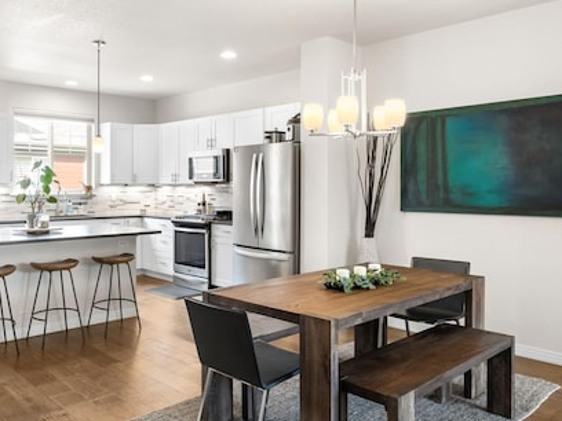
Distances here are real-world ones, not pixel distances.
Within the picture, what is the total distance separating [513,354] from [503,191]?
1.52 metres

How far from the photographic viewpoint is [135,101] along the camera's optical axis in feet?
26.0

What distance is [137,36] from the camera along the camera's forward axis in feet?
15.0

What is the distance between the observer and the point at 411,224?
4.75 metres

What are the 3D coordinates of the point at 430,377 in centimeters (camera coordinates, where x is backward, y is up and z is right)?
(-236, -75, 67)

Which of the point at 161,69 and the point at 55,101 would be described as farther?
the point at 55,101

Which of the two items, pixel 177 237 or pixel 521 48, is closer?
pixel 521 48

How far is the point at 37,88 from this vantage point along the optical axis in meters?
6.81

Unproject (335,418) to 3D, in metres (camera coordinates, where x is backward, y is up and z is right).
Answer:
(-2.25, -0.90, 0.23)

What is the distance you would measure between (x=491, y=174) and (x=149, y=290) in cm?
425

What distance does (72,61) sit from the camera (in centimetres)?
545

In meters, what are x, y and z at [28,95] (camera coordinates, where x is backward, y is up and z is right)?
(-6.72, 1.59, -3.49)

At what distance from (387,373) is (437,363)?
31 cm

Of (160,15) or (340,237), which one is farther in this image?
(340,237)

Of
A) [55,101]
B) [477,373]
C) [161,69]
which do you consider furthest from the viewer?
[55,101]

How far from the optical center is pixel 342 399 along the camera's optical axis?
7.64 ft

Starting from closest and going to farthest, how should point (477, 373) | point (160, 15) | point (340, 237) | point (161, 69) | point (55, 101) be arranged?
point (477, 373) < point (160, 15) < point (340, 237) < point (161, 69) < point (55, 101)

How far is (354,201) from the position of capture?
500 cm

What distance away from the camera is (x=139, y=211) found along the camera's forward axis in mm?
7966

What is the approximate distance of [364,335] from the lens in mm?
3638

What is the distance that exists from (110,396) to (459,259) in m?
3.00

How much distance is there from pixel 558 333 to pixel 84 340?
3832mm

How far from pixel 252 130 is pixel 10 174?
132 inches
